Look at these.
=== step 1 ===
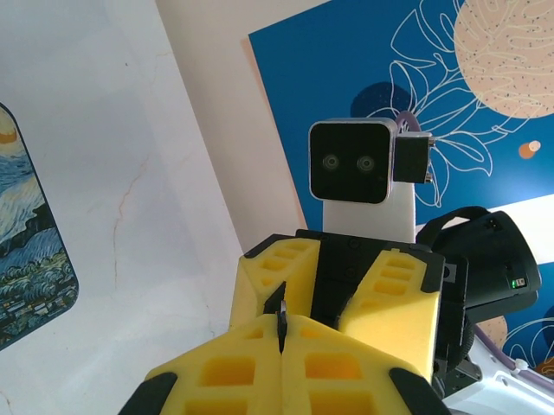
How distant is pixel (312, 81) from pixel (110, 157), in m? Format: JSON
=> {"value_m": 0.377}
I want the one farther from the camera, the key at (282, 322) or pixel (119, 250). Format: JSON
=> {"value": "pixel (119, 250)"}
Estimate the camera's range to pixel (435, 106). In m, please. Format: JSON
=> {"value_m": 0.576}
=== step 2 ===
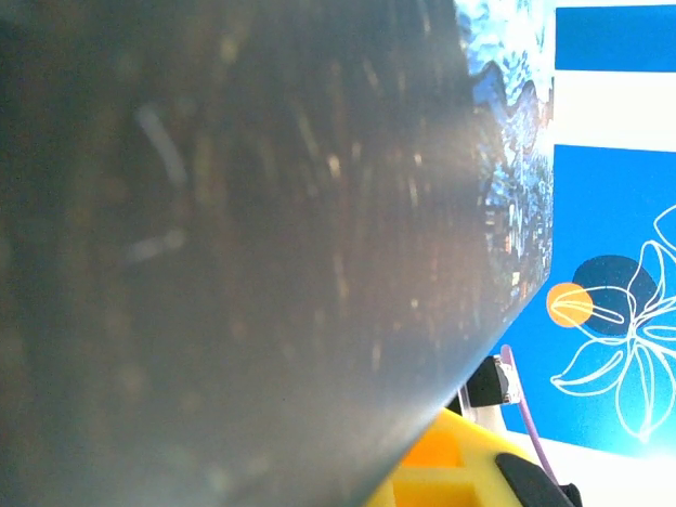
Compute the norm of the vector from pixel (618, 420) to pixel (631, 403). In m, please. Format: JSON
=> {"value_m": 0.029}
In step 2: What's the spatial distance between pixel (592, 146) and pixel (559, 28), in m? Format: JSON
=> {"value_m": 0.188}
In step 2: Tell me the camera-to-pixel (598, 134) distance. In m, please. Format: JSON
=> {"value_m": 0.602}
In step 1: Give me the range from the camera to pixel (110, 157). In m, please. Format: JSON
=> {"value_m": 0.375}
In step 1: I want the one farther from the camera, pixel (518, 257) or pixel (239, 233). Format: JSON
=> {"value": "pixel (239, 233)"}
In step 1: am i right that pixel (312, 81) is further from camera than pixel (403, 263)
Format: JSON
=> {"value": true}
